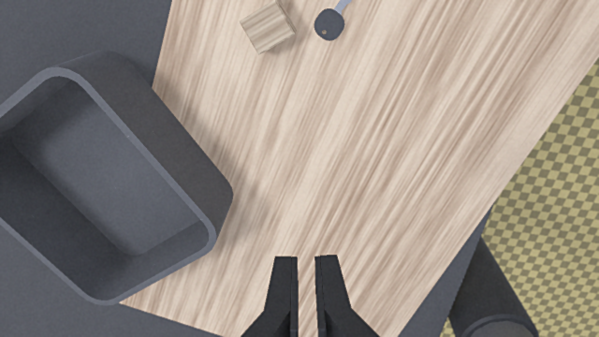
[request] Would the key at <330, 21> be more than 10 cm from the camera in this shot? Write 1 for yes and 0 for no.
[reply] 1
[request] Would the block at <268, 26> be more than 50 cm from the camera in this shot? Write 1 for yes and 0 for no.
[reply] 0
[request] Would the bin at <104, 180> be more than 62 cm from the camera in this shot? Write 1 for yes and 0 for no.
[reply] 0
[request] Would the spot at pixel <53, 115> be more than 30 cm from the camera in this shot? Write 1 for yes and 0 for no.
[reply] 1
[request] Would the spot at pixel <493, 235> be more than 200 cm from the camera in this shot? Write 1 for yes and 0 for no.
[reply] 0
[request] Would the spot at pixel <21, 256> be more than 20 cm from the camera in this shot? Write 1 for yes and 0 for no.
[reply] 1
